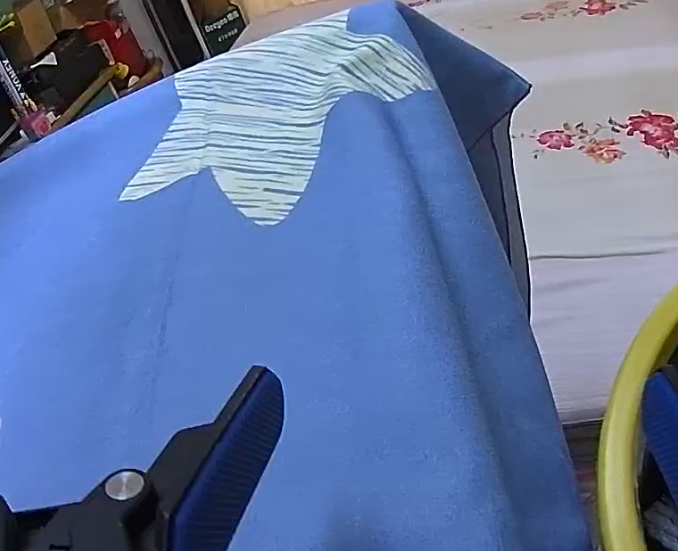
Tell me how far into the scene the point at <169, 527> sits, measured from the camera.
About 3.0 inches.

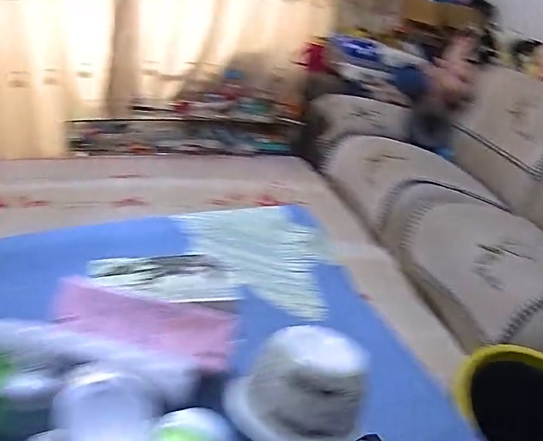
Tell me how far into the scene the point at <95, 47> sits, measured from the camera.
About 100.9 inches.

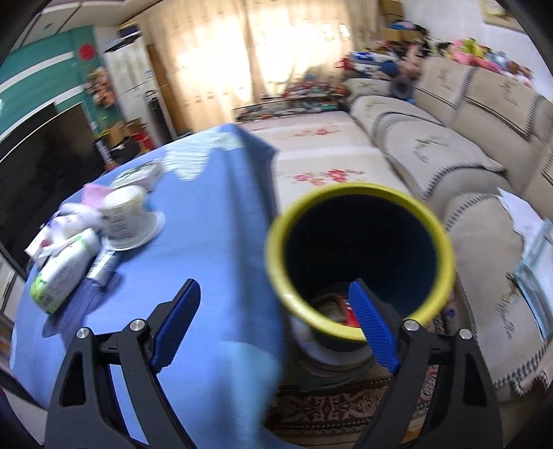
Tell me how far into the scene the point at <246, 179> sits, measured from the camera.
About 14.0 inches.

